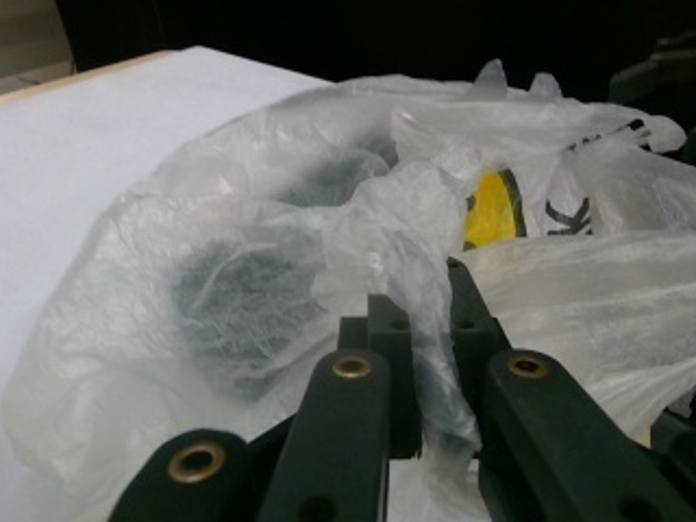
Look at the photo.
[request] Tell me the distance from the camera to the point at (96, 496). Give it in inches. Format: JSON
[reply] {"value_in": 6.6}
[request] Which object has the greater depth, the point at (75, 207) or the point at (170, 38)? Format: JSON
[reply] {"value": "point at (170, 38)"}
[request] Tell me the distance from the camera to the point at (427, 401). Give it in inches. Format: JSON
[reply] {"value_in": 3.1}
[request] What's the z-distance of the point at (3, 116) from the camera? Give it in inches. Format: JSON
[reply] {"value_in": 15.4}
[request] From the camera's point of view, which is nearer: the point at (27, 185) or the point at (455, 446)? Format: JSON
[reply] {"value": "point at (455, 446)"}
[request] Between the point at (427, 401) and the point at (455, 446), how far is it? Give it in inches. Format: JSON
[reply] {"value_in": 0.3}
